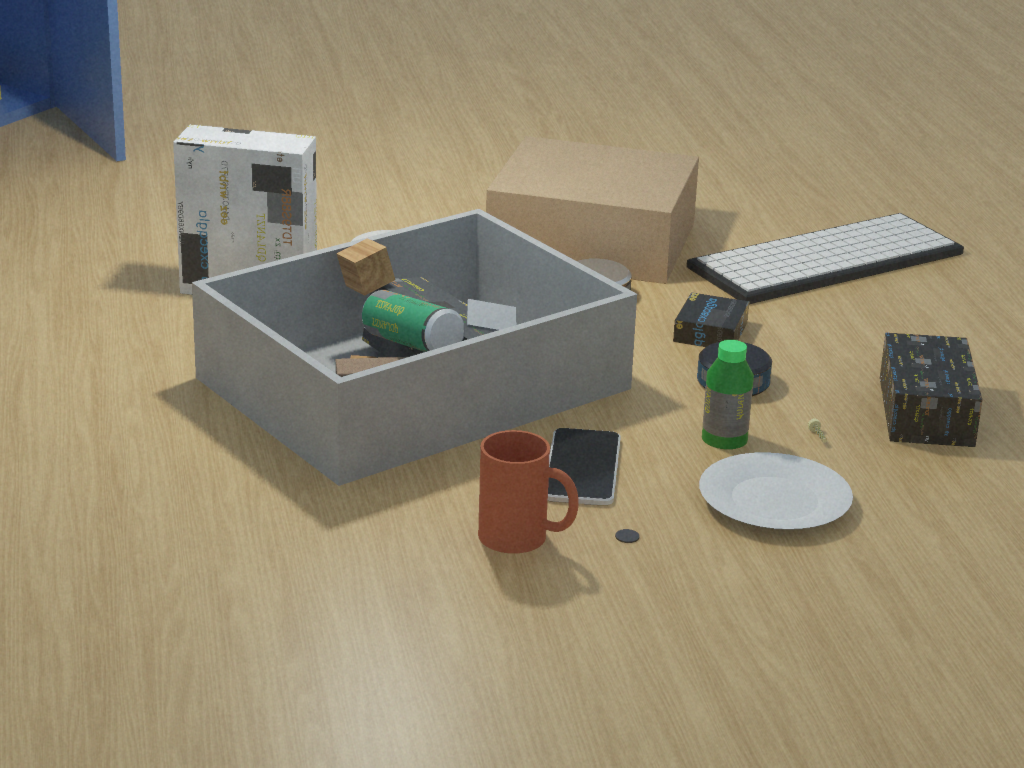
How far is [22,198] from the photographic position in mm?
2866

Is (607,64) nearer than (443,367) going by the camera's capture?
No

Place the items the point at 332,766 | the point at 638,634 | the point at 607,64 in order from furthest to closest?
the point at 607,64
the point at 638,634
the point at 332,766

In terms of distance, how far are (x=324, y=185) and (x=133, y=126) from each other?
37.0cm

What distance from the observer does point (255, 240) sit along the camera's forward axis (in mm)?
2555

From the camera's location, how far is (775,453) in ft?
7.405

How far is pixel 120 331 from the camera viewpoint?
8.222ft

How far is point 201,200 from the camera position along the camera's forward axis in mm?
2544

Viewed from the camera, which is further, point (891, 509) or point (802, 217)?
point (802, 217)

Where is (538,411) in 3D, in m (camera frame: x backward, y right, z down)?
(-2.334, 0.030, 0.031)

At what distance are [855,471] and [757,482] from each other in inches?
4.57

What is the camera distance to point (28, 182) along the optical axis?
291.9 cm

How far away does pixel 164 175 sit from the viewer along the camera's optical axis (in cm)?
295.8

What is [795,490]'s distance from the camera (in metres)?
2.208

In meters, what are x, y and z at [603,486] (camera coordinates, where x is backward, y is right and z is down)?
(-2.194, 0.096, 0.107)

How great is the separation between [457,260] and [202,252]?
0.314m

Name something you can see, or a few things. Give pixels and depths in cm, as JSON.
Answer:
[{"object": "tile", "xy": [490, 315], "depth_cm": 237.3}]

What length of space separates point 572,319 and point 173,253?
0.655 meters
